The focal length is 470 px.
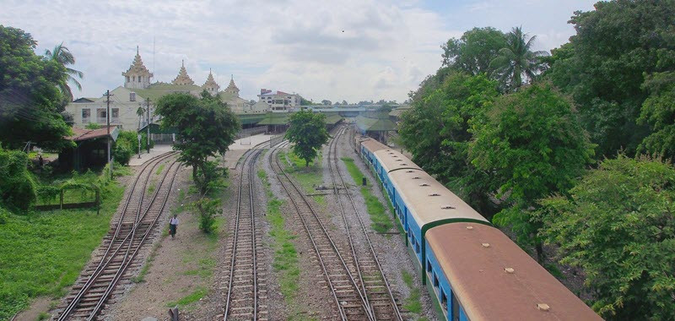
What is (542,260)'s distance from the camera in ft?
56.4

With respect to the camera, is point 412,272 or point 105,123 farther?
point 105,123

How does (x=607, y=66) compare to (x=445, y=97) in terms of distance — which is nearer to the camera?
(x=607, y=66)

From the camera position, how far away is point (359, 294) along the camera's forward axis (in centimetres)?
1426

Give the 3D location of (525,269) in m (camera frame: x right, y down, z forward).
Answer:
(4.02, 2.32, 10.03)

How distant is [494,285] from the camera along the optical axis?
9.09m

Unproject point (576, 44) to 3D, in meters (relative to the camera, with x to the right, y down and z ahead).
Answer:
(13.00, -6.31, 25.47)

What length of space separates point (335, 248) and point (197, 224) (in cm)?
832

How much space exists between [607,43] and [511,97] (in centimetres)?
1052

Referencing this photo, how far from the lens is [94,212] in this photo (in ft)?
80.2

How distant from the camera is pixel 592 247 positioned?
10.4m

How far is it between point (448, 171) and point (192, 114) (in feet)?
51.6

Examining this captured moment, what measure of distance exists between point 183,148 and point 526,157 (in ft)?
67.2

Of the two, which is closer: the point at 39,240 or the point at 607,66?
the point at 39,240

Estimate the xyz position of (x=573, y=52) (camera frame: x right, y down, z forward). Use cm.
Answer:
(1489, -679, 2958)

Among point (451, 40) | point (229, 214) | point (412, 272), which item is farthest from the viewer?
point (451, 40)

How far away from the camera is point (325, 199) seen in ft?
94.6

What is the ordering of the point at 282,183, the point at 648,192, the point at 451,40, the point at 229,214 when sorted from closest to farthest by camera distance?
the point at 648,192
the point at 229,214
the point at 282,183
the point at 451,40

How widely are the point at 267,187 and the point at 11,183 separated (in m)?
15.0

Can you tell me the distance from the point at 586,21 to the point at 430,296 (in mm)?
17575

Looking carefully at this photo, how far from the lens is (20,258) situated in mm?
17016

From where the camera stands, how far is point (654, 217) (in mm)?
9477

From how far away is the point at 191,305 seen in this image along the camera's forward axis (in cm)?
1401
